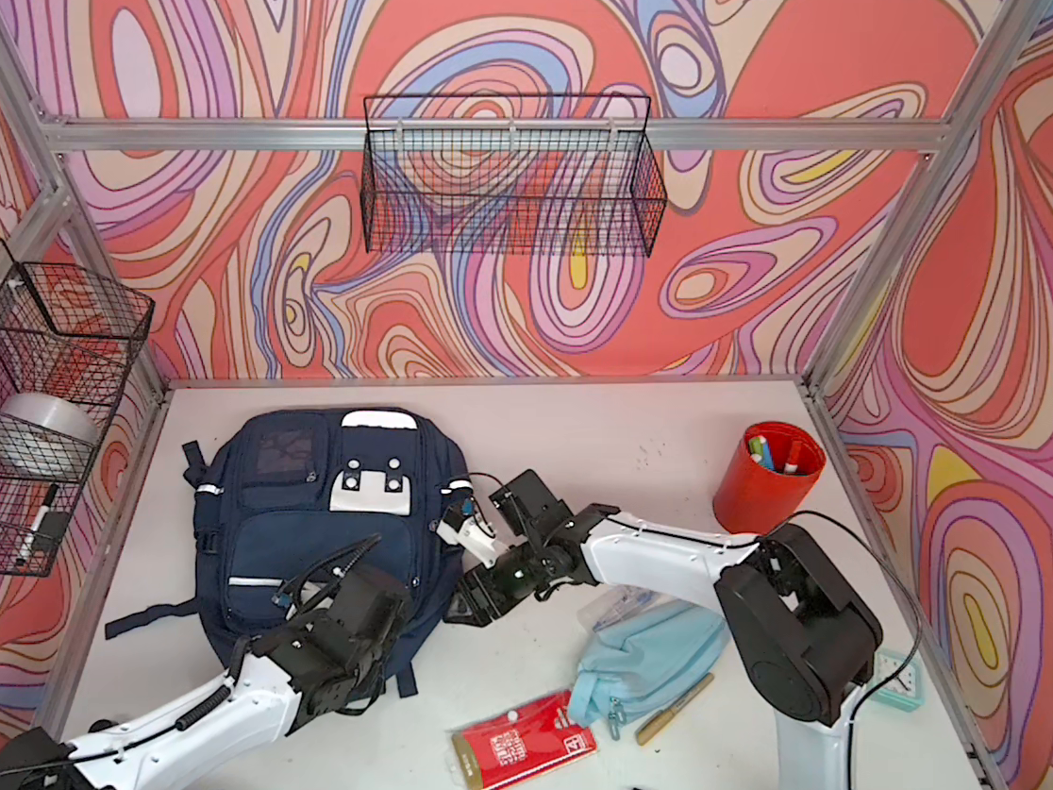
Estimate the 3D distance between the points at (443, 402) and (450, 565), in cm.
41.4
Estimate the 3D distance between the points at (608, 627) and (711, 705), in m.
0.157
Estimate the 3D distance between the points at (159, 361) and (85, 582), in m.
0.408
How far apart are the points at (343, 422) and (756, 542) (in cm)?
65.5
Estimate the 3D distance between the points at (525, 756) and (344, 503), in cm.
39.7
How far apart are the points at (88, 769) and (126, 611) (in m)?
0.554
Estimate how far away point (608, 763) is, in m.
0.830
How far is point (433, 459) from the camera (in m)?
1.043
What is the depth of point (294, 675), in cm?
58.8
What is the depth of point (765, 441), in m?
0.998
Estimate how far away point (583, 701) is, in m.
0.822
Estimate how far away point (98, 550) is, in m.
1.069
